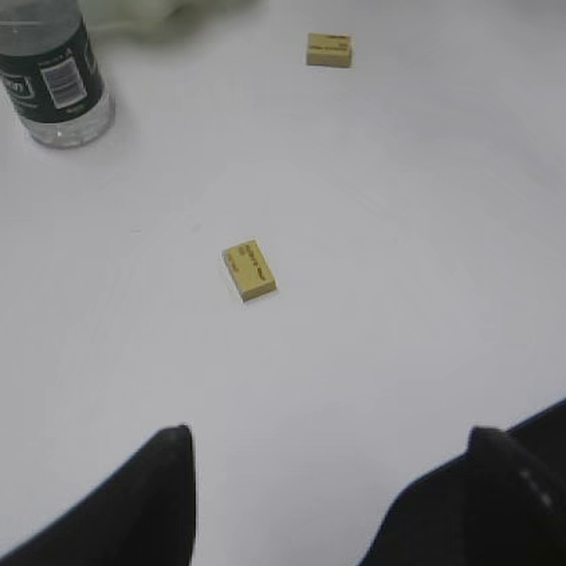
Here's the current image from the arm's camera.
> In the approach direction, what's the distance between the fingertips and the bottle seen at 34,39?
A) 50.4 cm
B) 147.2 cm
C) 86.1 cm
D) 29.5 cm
D
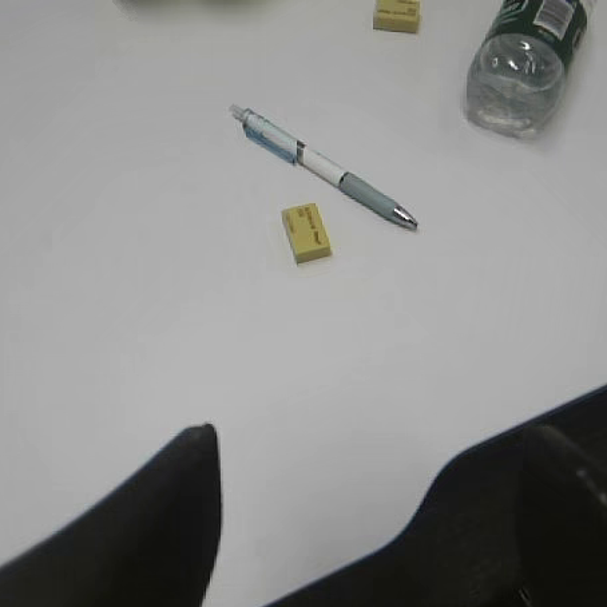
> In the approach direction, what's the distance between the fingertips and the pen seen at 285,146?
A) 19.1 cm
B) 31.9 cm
B
